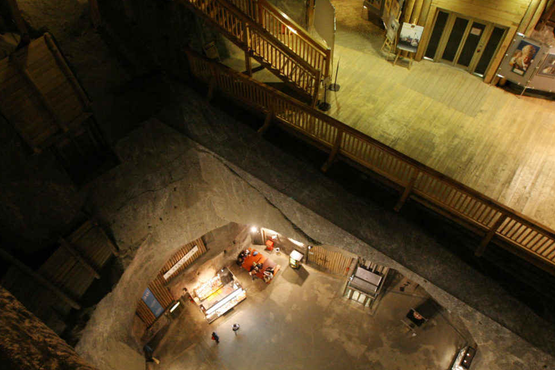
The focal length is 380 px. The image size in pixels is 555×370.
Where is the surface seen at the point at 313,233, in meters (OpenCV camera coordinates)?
(0.99, 1.38, 10.39)

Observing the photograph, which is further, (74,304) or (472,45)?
(472,45)

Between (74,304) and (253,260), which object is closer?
(74,304)

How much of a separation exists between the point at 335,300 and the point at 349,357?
2.54 metres

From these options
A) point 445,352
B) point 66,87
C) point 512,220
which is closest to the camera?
point 512,220

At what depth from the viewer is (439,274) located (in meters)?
8.36

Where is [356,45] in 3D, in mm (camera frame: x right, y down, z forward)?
(2855, -4993, 14352)

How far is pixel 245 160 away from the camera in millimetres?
10876

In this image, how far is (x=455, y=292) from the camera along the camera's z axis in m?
8.14

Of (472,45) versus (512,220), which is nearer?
(512,220)

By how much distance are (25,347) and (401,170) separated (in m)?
7.78

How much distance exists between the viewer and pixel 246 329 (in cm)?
1611

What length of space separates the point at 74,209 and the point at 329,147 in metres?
7.35

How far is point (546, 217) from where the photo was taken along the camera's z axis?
9.13 m

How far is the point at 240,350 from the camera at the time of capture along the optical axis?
50.6 feet

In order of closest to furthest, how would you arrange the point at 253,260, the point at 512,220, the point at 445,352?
the point at 512,220
the point at 445,352
the point at 253,260

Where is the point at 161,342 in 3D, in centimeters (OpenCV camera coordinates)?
(-493, 673, 1563)

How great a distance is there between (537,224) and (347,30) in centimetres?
1062

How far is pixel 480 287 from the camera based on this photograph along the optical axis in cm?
804

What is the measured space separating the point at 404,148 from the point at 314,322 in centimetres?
918

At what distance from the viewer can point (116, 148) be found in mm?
11495

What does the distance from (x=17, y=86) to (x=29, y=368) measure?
302 inches

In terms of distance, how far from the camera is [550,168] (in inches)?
400
